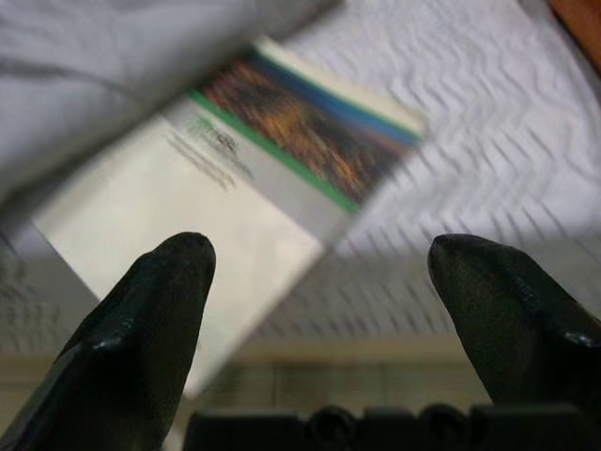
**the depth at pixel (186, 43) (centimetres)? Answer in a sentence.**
The range from the camera to pixel (186, 43) is 33.5 cm.

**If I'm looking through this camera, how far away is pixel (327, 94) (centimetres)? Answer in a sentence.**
Looking through the camera, pixel (327, 94) is about 35.2 cm away.

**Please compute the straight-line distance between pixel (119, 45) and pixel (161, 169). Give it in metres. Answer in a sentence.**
The vector from pixel (119, 45) to pixel (161, 169) has a length of 0.111 m.

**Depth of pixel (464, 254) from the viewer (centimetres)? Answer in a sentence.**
The estimated depth of pixel (464, 254) from the camera is 8.6 cm.

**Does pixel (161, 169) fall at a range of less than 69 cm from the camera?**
Yes

